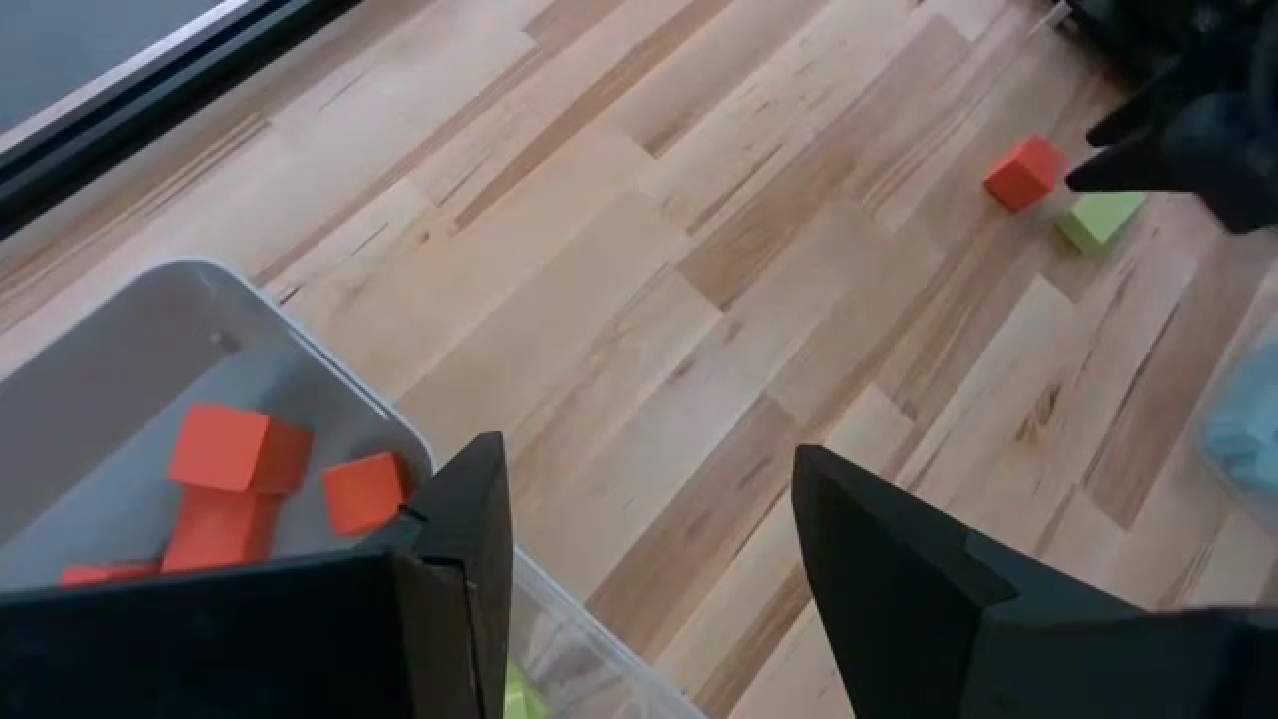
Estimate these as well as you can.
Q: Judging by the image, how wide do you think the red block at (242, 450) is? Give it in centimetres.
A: The red block at (242, 450): about 3.0 cm.
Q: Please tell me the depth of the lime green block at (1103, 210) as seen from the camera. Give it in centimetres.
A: Roughly 42.5 cm from the viewpoint.
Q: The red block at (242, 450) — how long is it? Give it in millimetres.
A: Roughly 54 mm.
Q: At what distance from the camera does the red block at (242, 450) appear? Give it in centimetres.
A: Roughly 24.8 cm from the viewpoint.
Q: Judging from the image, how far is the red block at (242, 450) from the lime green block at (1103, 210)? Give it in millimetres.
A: My estimate is 512 mm.
